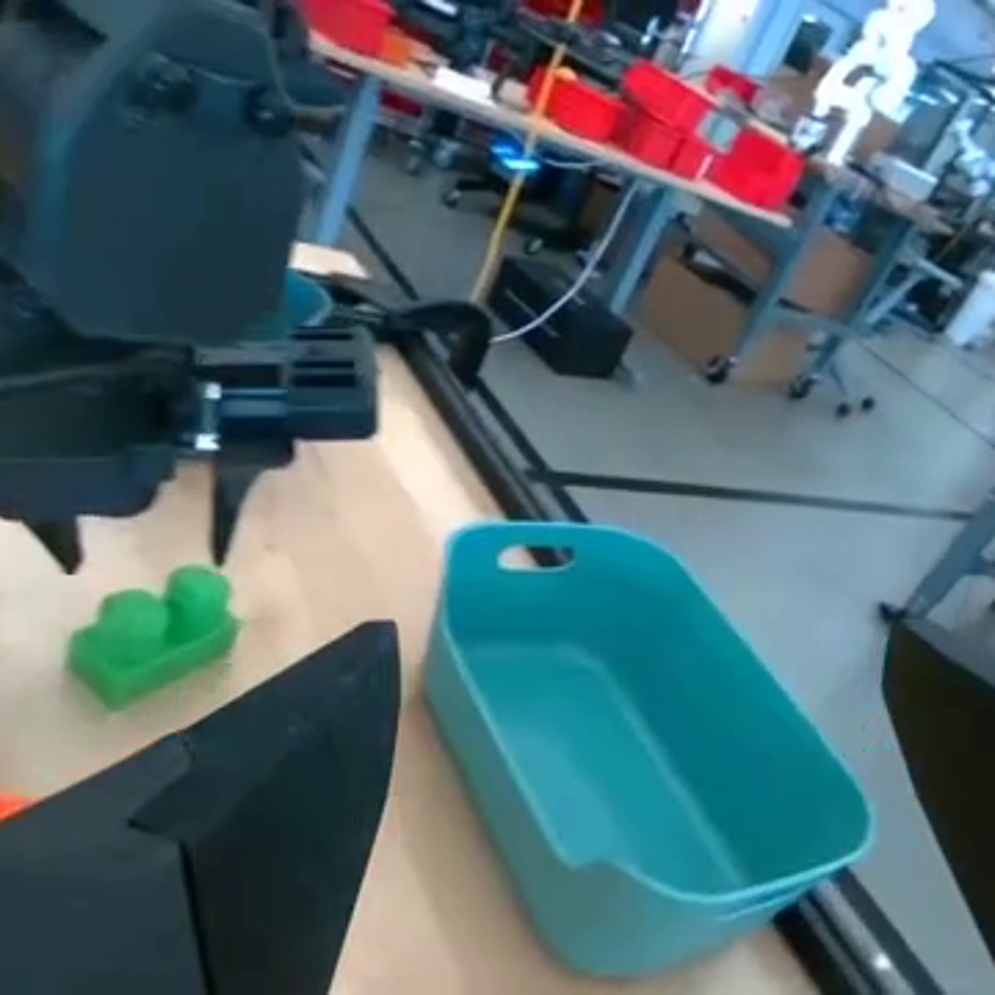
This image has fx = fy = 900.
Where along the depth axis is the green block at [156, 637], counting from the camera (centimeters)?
35.3 cm
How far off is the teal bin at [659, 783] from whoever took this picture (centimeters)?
43.9 cm
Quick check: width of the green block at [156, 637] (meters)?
0.041 m
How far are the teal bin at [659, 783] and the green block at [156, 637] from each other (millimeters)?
241 mm
